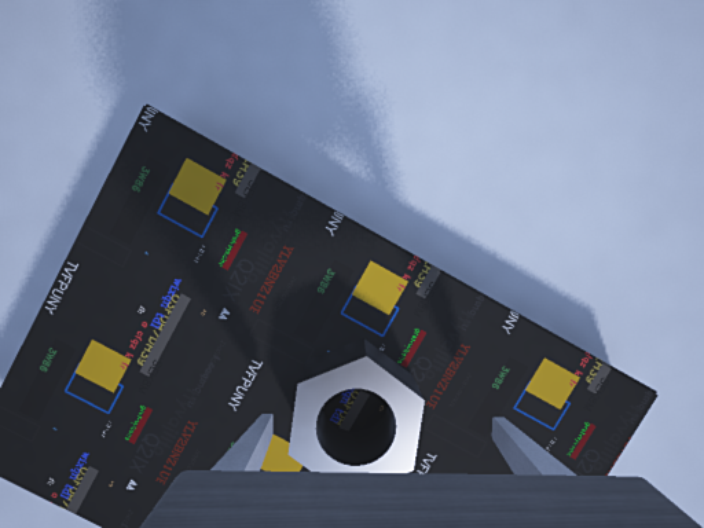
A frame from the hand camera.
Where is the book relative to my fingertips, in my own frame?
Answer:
5.0 cm left, 2.7 cm up and 1.6 cm forward, relative to the hand.
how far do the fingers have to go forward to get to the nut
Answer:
Around 0.7 cm forward.
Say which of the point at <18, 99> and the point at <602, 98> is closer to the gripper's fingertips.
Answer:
the point at <602, 98>
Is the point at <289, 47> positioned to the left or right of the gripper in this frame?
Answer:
Left, no doubt.
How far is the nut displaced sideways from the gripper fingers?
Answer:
Just about 0.5 cm left.
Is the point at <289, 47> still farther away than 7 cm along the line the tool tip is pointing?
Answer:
No.
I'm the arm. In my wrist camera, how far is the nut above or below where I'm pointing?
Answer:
1.0 cm down in the wrist view.
